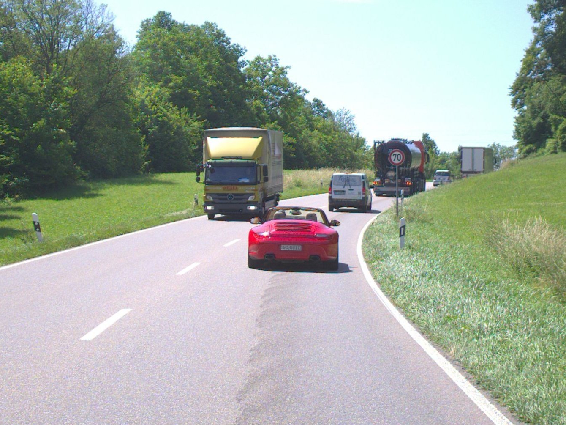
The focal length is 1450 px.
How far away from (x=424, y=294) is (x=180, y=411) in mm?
10842

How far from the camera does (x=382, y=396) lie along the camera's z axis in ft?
37.0

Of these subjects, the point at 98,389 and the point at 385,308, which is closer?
the point at 98,389

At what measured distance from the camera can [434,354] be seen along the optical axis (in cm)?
1456

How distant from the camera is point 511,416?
1049 cm

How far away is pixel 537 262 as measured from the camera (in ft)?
99.1

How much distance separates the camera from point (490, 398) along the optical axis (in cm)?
1133

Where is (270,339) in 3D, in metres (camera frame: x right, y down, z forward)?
(-0.13, 1.37, 15.70)

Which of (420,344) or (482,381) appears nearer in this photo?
(482,381)

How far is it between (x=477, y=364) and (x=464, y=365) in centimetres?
35

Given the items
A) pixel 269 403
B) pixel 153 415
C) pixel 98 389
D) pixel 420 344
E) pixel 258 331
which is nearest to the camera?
pixel 153 415

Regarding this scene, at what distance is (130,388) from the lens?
11.6 metres

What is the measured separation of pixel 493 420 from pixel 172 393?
2.63 meters

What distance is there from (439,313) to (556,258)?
40.3 ft

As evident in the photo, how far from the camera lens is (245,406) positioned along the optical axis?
10692 mm

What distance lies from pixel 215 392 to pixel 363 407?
129cm

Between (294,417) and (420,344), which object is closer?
(294,417)

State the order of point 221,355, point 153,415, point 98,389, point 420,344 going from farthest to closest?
point 420,344
point 221,355
point 98,389
point 153,415

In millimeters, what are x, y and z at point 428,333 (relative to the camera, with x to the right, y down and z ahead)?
(1674, 1383, 16611)

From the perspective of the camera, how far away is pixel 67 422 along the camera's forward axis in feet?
32.4

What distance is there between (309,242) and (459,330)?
11.9 meters

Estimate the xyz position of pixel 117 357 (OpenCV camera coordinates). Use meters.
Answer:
(-1.58, 1.37, 13.83)

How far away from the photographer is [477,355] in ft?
45.0
